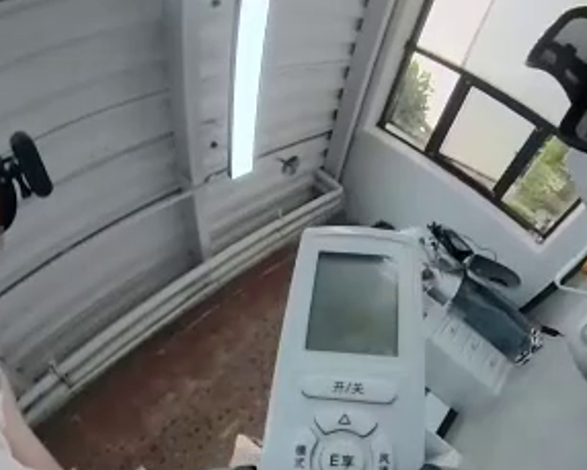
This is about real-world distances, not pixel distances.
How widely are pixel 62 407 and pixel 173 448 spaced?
1.01m

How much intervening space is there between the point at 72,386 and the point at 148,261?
1.15 meters

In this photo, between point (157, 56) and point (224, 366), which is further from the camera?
point (224, 366)

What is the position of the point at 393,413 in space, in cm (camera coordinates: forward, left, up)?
(8.1, -3.0, -5.4)

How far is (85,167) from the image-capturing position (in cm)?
177.7

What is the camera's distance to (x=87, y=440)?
6.086ft

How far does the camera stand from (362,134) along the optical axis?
11.203 feet

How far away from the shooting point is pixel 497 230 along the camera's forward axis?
2.67 metres

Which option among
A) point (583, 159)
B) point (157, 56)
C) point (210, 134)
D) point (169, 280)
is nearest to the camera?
point (583, 159)

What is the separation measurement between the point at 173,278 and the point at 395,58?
300.2 cm

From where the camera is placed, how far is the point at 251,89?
77.30 inches

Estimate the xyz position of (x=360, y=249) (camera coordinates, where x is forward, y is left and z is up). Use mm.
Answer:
(107, -23, -5)

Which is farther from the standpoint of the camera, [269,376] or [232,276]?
[232,276]

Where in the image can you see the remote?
(345, 415)

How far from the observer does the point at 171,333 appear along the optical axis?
2.59 metres

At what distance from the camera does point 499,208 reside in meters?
2.79

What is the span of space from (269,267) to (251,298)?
431 mm

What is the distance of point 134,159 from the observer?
201.9 cm
